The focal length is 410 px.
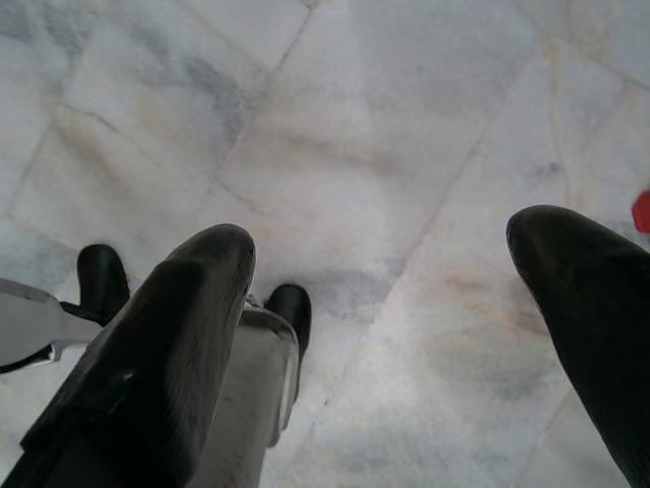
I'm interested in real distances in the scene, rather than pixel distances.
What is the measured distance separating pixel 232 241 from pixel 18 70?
0.758 metres

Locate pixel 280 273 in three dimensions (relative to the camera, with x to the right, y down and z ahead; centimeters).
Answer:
(-6.9, 5.2, 63.6)

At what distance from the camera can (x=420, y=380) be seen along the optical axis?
2.083 feet

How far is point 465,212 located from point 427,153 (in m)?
0.109

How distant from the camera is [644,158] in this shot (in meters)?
0.621

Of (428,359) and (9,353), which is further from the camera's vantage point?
(428,359)

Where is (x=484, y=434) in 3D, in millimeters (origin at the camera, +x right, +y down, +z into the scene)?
(247, 300, 634)

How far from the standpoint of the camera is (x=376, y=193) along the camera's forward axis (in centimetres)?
62.9

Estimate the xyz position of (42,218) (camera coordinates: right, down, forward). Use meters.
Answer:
(-0.445, -0.035, 0.640)

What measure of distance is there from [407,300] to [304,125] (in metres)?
0.312

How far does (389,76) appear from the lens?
0.626m

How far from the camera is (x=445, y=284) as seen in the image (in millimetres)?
631

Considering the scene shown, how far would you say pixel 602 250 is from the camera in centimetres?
7.4

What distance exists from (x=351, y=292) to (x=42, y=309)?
1.296 ft

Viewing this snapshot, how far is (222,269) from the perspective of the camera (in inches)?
3.18

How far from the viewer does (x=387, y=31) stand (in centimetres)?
62.5

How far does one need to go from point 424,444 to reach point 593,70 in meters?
0.630

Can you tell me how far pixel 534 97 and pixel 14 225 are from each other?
0.832 meters

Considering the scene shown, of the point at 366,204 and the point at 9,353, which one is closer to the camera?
the point at 9,353

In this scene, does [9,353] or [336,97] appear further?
[336,97]

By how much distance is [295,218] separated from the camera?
2.076 ft
